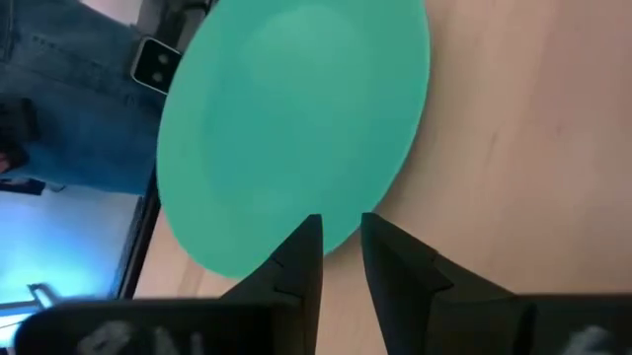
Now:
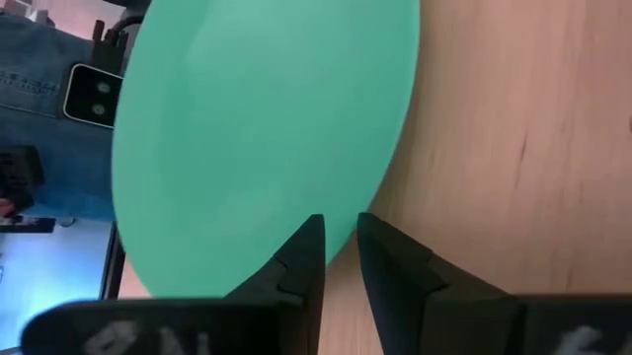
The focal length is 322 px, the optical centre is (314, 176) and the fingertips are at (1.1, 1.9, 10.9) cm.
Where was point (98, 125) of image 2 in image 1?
[155, 90]
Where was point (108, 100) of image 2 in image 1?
[165, 70]
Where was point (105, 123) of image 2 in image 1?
[161, 89]
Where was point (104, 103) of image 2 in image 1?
[162, 72]
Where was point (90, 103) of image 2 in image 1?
[152, 70]
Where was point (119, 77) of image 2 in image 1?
[177, 52]
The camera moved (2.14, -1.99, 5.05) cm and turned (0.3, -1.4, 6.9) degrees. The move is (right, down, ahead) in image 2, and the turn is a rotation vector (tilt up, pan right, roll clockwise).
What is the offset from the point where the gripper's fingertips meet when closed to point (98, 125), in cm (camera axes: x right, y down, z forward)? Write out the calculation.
Match in image 1: (155, 90)
Lens distortion: small
With the camera's turn undone = (155, 90) rotated by (-0.3, 1.4, -6.9) degrees = (156, 112)
Disparity in x = 156 - 98 = 58 px
Pixels from centre = 156 - 314 = -158 px
Depth = (focal length * move right - pixels from centre * move ahead) / disparity = (322 * 2.14 - (-158) * 5.05) / 58 = (689.08 - (-797.9)) / 58 = 1486.98 / 58 = 25.6 cm
Right of the camera ≈ -17.4 cm
Down from the camera ≈ -4.1 cm
Offset = (right, down, depth) - fingertips = (-17.4, -4.1, 25.6) - (1.1, 1.9, 10.9) = (-18.5, -6.0, 14.7) cm
Between the fingers? no
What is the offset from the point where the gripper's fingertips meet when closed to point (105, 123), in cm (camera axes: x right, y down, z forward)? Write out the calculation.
Match in image 1: (161, 89)
Lens distortion: small
With the camera's turn undone = (161, 89) rotated by (-0.3, 1.4, -6.9) degrees = (162, 110)
Disparity in x = 162 - 105 = 57 px
Pixels from centre = 162 - 314 = -152 px
Depth = (focal length * move right - pixels from centre * move ahead) / disparity = (322 * 2.14 - (-152) * 5.05) / 57 = (689.08 - (-767.6)) / 57 = 1456.68 / 57 = 25.6 cm
Right of the camera ≈ -16.9 cm
Down from the camera ≈ -4.2 cm
Offset = (right, down, depth) - fingertips = (-16.9, -4.2, 25.6) - (1.1, 1.9, 10.9) = (-18.0, -6.1, 14.7) cm
Between the fingers? no
